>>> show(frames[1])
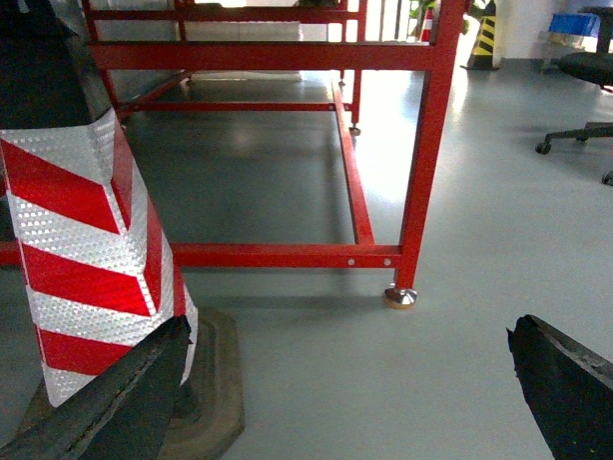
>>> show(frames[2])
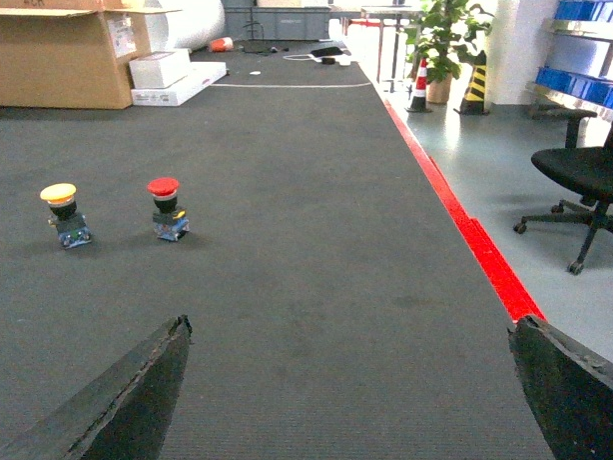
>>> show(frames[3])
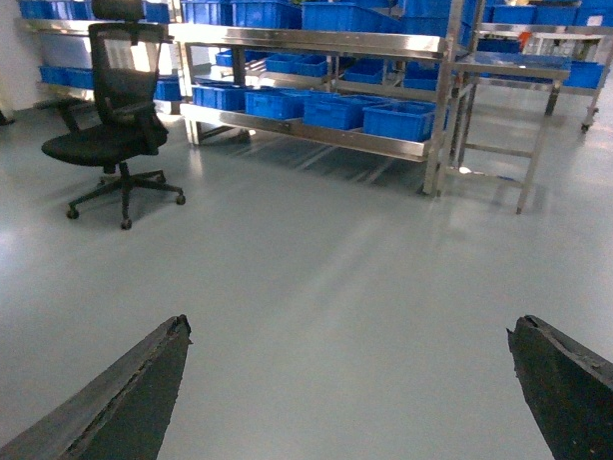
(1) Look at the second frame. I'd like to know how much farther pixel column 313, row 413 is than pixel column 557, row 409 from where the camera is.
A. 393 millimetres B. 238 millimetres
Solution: B
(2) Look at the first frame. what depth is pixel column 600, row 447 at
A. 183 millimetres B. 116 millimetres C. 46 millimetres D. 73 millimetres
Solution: D
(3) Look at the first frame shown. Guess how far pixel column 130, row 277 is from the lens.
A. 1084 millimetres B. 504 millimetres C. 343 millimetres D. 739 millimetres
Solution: B
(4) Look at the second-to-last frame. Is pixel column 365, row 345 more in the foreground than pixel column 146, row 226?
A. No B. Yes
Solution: B
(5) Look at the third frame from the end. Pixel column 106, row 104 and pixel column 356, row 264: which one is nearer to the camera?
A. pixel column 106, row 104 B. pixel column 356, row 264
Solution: A
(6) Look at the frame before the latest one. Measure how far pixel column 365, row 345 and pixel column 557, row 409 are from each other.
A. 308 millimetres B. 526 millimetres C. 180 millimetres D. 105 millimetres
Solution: A
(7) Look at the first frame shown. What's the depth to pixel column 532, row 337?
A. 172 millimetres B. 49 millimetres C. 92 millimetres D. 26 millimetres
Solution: C
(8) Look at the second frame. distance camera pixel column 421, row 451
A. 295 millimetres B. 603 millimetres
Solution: A
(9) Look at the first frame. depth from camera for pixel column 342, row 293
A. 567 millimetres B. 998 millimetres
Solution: B
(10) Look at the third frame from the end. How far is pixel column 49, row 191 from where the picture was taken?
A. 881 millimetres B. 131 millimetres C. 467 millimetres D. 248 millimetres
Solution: C
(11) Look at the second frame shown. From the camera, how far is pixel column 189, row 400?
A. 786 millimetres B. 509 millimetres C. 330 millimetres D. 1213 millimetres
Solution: C
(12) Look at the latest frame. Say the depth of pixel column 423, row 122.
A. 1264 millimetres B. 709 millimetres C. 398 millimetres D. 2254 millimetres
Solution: D
